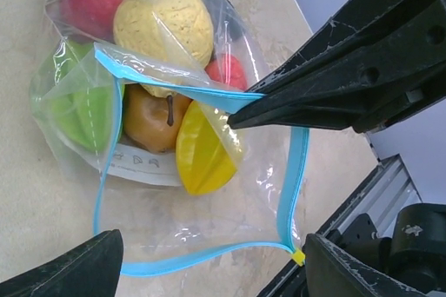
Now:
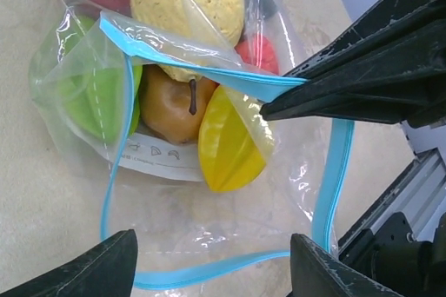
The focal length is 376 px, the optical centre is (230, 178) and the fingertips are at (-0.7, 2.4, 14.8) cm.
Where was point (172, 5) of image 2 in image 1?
[150, 32]
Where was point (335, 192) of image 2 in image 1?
[294, 191]
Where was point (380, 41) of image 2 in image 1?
[320, 63]
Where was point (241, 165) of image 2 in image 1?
[214, 170]
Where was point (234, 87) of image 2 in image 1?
[205, 101]
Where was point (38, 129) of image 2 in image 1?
[30, 142]
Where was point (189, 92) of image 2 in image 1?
[166, 106]
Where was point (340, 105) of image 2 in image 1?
[294, 115]
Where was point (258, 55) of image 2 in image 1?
[227, 72]
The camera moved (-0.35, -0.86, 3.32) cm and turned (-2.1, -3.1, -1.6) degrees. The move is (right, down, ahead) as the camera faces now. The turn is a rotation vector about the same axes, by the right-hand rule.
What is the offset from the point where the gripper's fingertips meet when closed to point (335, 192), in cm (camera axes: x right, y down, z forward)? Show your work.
In image 1: (294, 191)
Lens distortion: small
Corrected for the turn = (294, 191) rotated by (2.1, 3.1, 1.6) degrees = (315, 179)
Disparity in x = 315 - 335 = -20 px
Pixels from centre = 315 - 230 = 85 px
Depth = (focal length · move right - pixels from centre · move ahead) / disparity = (376 · (-0.35) - 85 · 3.32) / (-20) = (-131.6 - 282.2) / (-20) = -413.8 / (-20) = 20.7 cm
Right of the camera = (x - centre x) · depth / focal length = (335 - 230) · 20.7 / 376 = 5.8 cm
Down from the camera = (y - centre y) · depth / focal length = (192 - 178) · 20.7 / 376 = 0.8 cm
Offset = (right, down, depth) - fingertips = (5.8, 0.8, 20.7) - (-0.7, 2.4, 14.8) = (6.5, -1.6, 5.9) cm
Is that point where the fingertips would close? no
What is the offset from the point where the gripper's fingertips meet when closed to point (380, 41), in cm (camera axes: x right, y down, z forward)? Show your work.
In image 1: (320, 63)
Lens distortion: small
Corrected for the turn = (320, 63) rotated by (2.1, 3.1, 1.6) degrees = (347, 49)
Disparity in x = 347 - 380 = -33 px
Pixels from centre = 347 - 230 = 117 px
Depth = (focal length · move right - pixels from centre · move ahead) / disparity = (376 · (-0.35) - 117 · 3.32) / (-33) = (-131.6 - 388.44) / (-33) = -520.04 / (-33) = 15.8 cm
Right of the camera = (x - centre x) · depth / focal length = (380 - 230) · 15.8 / 376 = 6.3 cm
Down from the camera = (y - centre y) · depth / focal length = (41 - 178) · 15.8 / 376 = -5.8 cm
Offset = (right, down, depth) - fingertips = (6.3, -5.8, 15.8) - (-0.7, 2.4, 14.8) = (7.0, -8.2, 1.0) cm
Is that point where the fingertips would close? no
